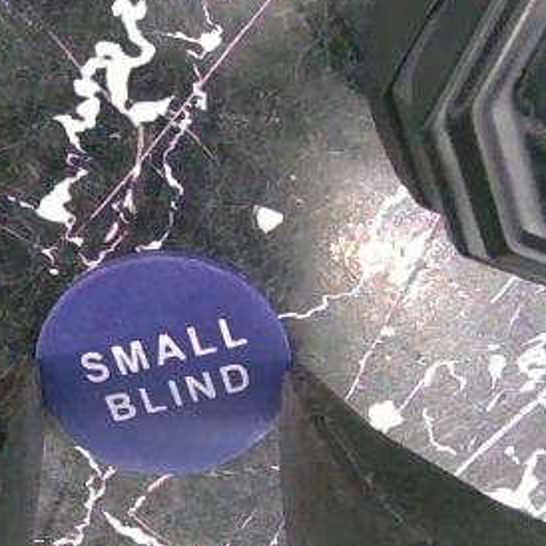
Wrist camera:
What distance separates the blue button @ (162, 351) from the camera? 14.4 cm
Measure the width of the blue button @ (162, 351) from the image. 4.7 cm
